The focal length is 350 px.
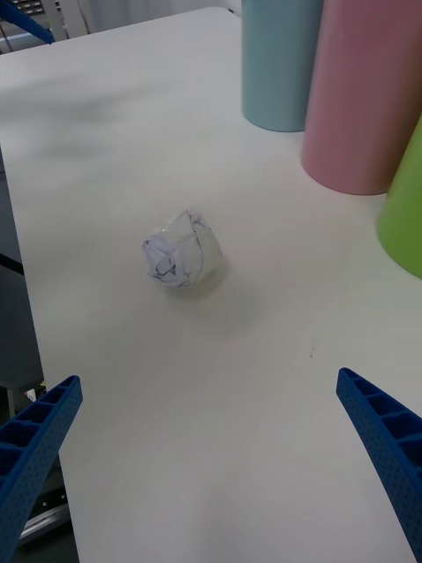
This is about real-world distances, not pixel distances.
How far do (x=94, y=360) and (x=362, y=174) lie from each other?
1.241 ft

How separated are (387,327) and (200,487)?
227mm

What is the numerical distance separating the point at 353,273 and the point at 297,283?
6.4cm

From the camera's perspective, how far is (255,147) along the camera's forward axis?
1.731 ft

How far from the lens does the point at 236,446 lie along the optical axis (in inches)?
11.20

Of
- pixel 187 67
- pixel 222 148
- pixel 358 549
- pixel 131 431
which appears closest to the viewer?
pixel 358 549

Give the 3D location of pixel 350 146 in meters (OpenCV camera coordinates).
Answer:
(0.165, -0.160, 0.409)

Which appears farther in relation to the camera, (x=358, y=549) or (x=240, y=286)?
(x=240, y=286)

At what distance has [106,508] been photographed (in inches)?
10.32

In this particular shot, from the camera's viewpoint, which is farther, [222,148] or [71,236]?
[222,148]

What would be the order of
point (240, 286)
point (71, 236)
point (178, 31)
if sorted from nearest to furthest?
point (240, 286) < point (71, 236) < point (178, 31)

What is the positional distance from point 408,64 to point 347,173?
0.128 m

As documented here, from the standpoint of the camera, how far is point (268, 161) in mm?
507

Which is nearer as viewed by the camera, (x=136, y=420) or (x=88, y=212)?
(x=136, y=420)

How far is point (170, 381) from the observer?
0.319 m

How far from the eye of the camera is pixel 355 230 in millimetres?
418

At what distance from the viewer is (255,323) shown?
0.351m

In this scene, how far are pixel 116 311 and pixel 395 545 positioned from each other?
30.5 centimetres

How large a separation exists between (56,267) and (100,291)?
0.070 metres

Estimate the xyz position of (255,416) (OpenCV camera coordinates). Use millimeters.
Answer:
(38, 117, 297)

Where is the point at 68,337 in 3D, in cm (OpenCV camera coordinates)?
(-14.6, 5.7, 35.2)

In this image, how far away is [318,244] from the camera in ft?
1.339

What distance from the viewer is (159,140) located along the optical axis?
0.552 meters
